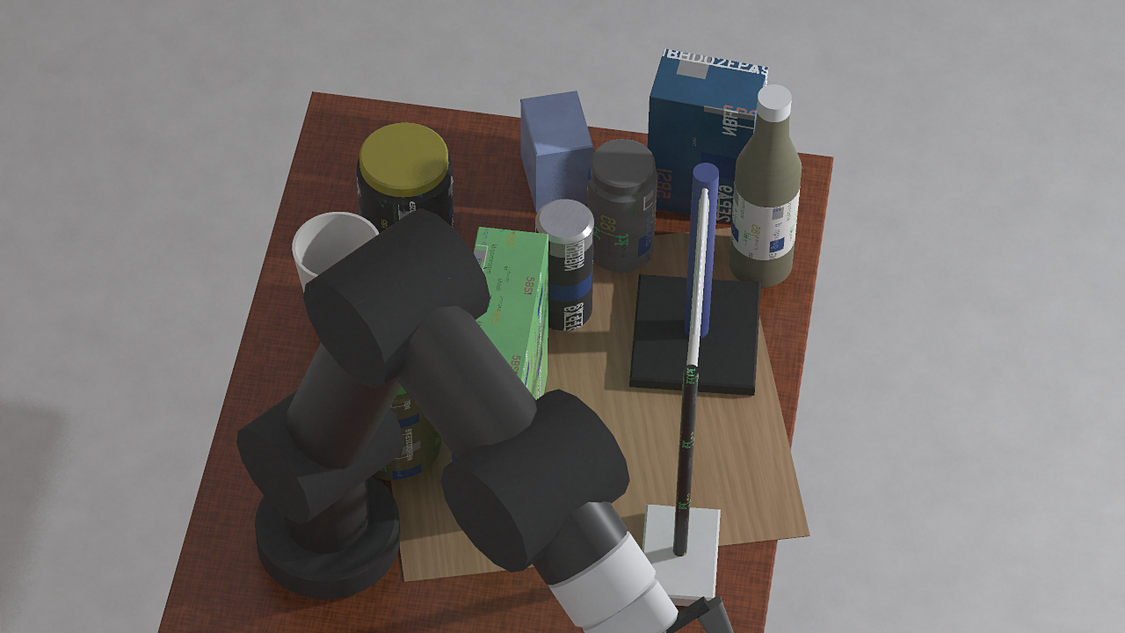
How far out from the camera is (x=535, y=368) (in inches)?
112.13

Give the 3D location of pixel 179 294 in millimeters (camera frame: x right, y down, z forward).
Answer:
(-460, -27, 3912)

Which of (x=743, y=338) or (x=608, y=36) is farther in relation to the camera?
(x=608, y=36)

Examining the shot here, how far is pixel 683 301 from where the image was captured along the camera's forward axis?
3016 mm

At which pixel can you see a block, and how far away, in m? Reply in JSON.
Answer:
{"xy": [555, 148], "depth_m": 3.043}

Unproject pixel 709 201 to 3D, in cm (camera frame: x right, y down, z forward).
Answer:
(12.8, -10.0, 283.9)

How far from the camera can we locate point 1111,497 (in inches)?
147.01

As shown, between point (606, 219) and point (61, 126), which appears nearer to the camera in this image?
point (606, 219)

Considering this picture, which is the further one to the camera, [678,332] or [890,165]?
[890,165]

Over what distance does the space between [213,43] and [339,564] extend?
149.6cm

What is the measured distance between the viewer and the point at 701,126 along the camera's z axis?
3.001m

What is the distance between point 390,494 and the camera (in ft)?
9.371

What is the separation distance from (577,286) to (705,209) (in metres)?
0.189

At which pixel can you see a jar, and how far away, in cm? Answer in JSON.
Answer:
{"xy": [403, 175], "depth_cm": 299.6}

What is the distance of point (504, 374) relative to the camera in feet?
7.967

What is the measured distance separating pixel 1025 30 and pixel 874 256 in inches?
17.18

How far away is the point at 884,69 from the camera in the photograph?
4149 mm

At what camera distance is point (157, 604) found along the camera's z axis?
3634 millimetres

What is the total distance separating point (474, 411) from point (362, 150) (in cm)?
65.4
